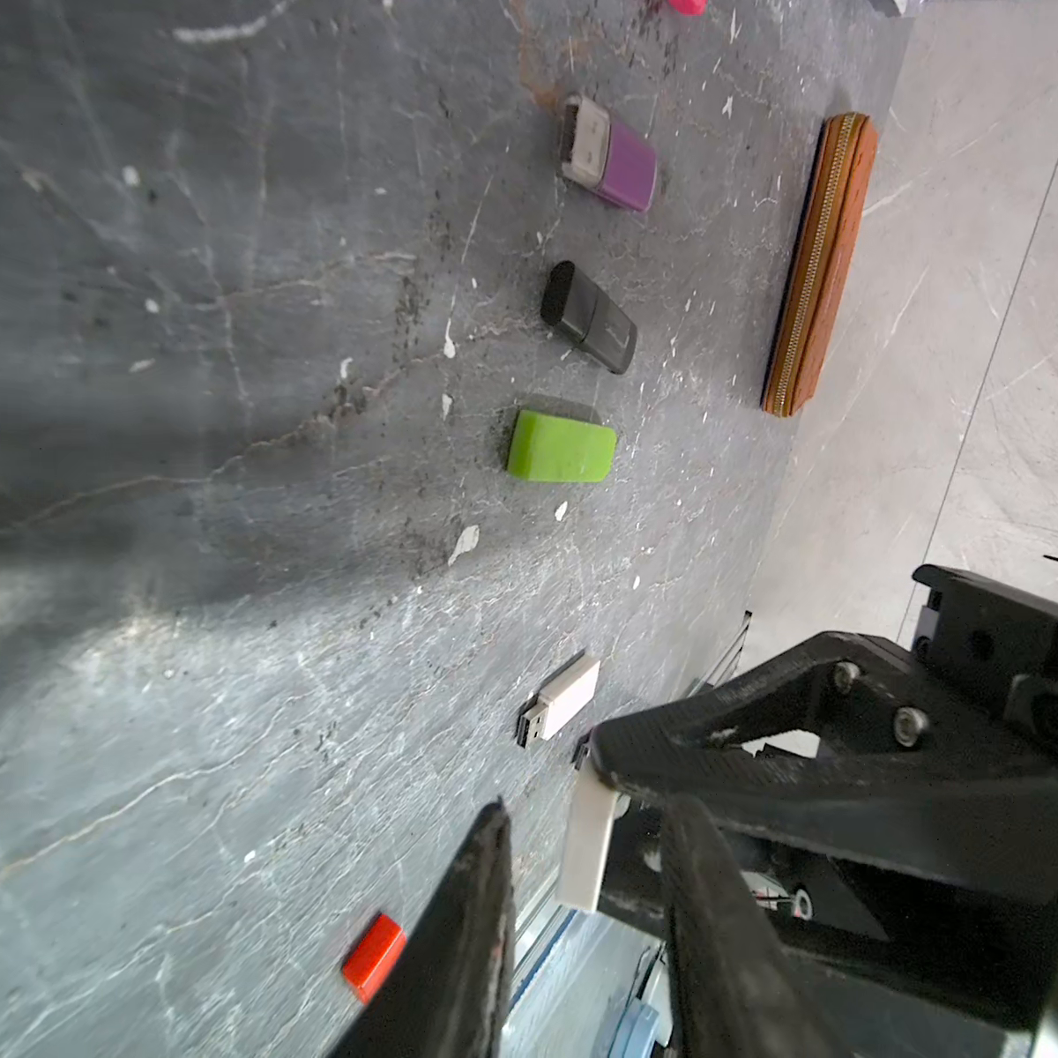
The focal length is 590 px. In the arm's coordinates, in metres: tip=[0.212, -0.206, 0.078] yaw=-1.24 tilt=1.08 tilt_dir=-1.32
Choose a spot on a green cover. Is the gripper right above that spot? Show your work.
Green cover: at (561, 450)
Spot straight below the gripper: (305, 685)
Gap right in the picture ~ 0.087 m
Gap up in the picture ~ 0.016 m
Picture right, in the arm's axes = (cos(yaw), sin(yaw)) = (cos(-1.24), sin(-1.24)) = (0.325, -0.946)
Picture up, in the arm's axes = (-sin(yaw), cos(yaw)) = (0.946, 0.325)
Move = gap right * picture right + gap up * picture up = 0.087 * (0.325, -0.946) + 0.016 * (0.946, 0.325) = (0.043, -0.077) m
Target = tip + move = (0.212, -0.206) + (0.043, -0.077) = (0.255, -0.283) m
Distance to move = sqrt(0.043**2 + (-0.077)**2) = 0.088 m
Lined up (within 0.02 m)? 0.088 >= 0.02, so no
